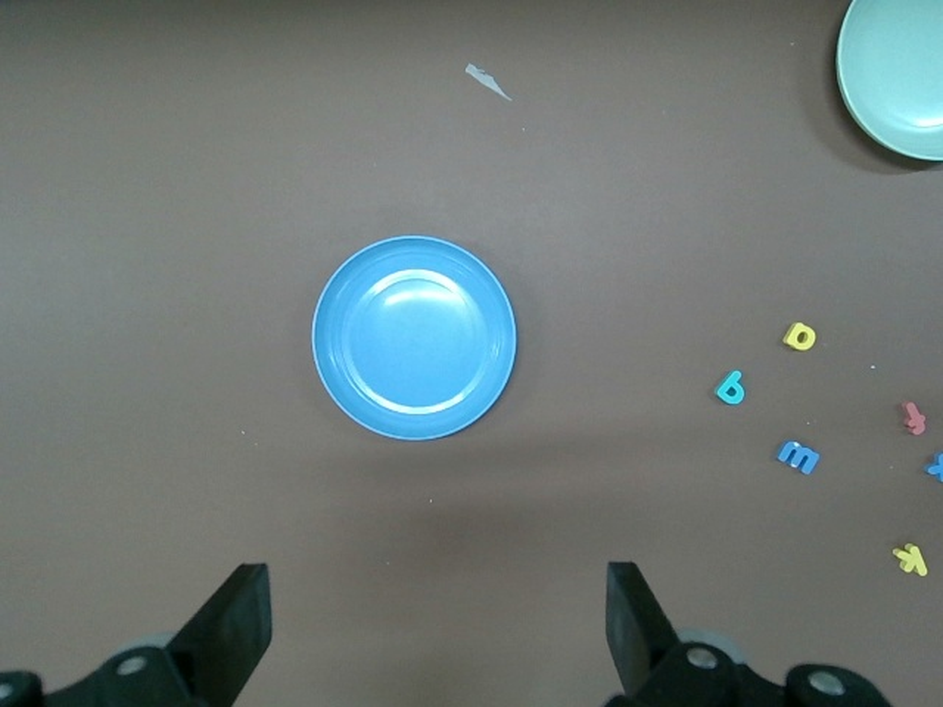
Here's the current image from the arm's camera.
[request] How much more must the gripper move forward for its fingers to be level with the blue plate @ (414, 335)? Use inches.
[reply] approximately 16.1 in
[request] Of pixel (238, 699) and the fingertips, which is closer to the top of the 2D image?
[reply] the fingertips
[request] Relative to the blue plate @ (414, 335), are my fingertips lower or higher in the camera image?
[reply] lower
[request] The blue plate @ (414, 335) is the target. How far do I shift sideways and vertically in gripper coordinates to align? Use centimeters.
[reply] 5.1 cm left; 5.1 cm up
